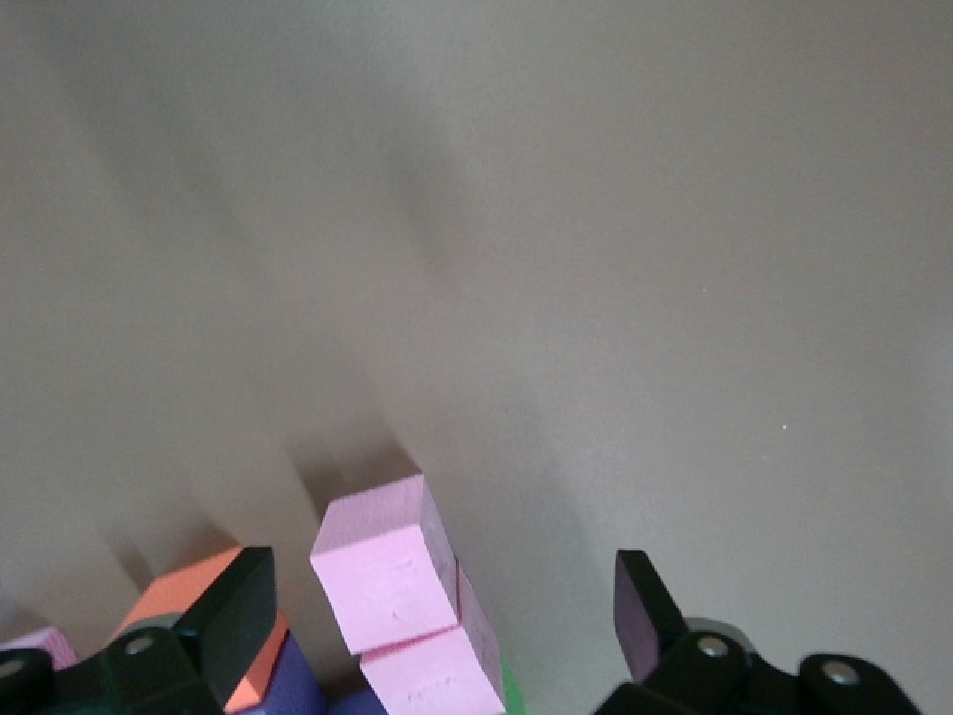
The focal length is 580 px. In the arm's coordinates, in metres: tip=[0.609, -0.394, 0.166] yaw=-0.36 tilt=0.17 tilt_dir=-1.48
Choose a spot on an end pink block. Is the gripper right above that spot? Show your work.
End pink block: at (384, 563)
Spot straight below the gripper: (440, 402)
Gap right in the picture: about -0.031 m
Gap up in the picture: about -0.066 m
Picture right, in the arm's axes = (cos(yaw), sin(yaw)) = (cos(-0.36), sin(-0.36)) = (0.936, -0.352)
Picture up, in the arm's axes = (-sin(yaw), cos(yaw)) = (0.352, 0.936)
Move = gap right * picture right + gap up * picture up = -0.031 * (0.936, -0.352) + (-0.066) * (0.352, 0.936) = (-0.052, -0.051) m
Target = tip + move = (0.609, -0.394) + (-0.052, -0.051) = (0.557, -0.445) m
Distance to move = sqrt((-0.052)^2 + (-0.051)^2) = 0.073 m
Lined up (within 0.02 m)? 0.073 >= 0.02, so no
